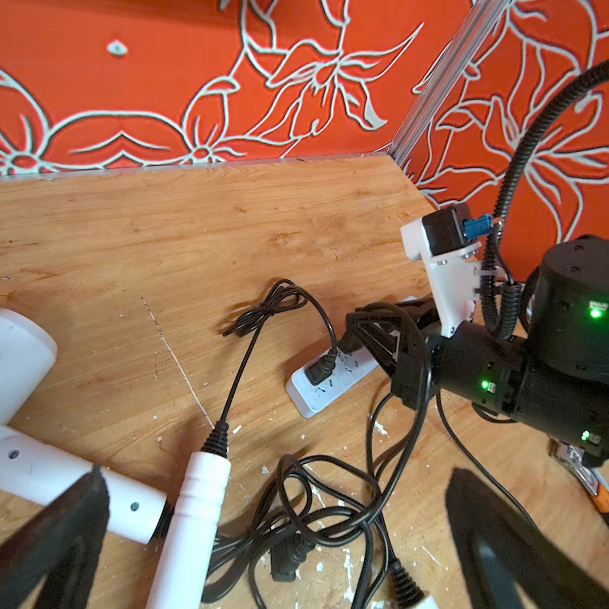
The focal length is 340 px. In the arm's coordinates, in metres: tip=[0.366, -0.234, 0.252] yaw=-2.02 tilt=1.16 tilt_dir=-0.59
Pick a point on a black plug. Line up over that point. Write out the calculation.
Black plug: pixel (288, 554)
Going straight down, the gripper lands at: (194, 543)
Offset right in the picture: about 0.076 m
Offset up in the picture: about -0.004 m
Picture right, in the arm's axes = (cos(yaw), sin(yaw)) = (cos(-2.02), sin(-2.02)) = (-0.434, -0.901)
Picture up, in the arm's axes = (-sin(yaw), cos(yaw)) = (0.901, -0.434)
Move = offset right * picture right + offset up * picture up = 0.076 * (-0.434, -0.901) + (-0.004) * (0.901, -0.434) = (-0.037, -0.067) m
Target = tip + move = (0.366, -0.234) + (-0.037, -0.067) = (0.329, -0.301) m
Length of the move = sqrt((-0.037)^2 + (-0.067)^2) = 0.077 m
Lined up before moving (within 0.02 m)? 0.077 >= 0.02, so no
